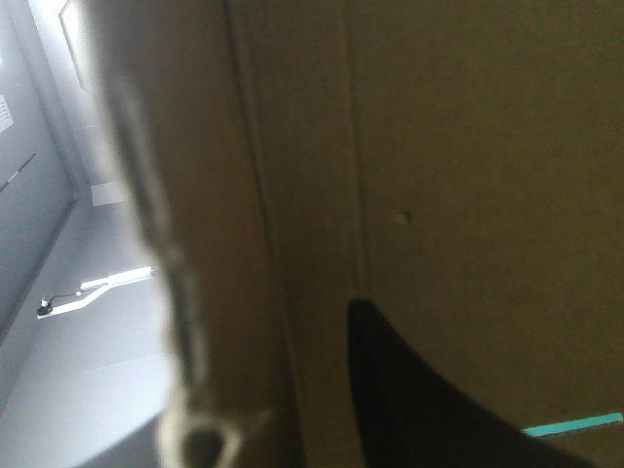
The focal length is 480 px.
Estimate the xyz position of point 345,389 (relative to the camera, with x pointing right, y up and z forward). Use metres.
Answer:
(0.010, -0.049, 0.131)

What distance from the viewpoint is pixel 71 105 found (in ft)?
16.618

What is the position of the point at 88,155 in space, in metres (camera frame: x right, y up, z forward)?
(-2.376, 0.590, 5.249)

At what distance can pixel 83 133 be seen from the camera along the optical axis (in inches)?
203.63

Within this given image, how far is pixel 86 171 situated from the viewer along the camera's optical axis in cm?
528.1

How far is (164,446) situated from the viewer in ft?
0.209

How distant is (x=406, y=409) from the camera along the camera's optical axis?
0.072m

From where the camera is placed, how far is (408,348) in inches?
3.60

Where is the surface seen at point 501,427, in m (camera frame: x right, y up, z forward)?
(0.026, -0.030, 0.066)

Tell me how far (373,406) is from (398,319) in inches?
1.70

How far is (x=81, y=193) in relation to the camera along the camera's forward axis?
5.284 m

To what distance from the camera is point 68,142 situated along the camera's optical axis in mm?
5106

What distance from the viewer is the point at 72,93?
5036 millimetres
